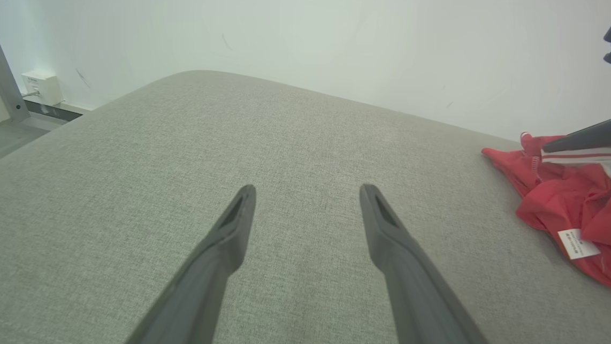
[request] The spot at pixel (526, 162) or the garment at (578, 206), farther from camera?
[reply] the spot at pixel (526, 162)
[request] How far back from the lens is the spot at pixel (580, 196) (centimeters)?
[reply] ~24.1 centimetres
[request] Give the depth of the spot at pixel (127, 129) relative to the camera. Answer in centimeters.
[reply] ~28.8 centimetres
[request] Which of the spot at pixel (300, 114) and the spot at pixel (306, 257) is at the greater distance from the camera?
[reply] the spot at pixel (300, 114)
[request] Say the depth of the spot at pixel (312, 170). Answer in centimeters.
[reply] ~27.0 centimetres
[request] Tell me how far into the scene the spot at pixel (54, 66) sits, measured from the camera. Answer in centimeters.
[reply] ~75.0 centimetres
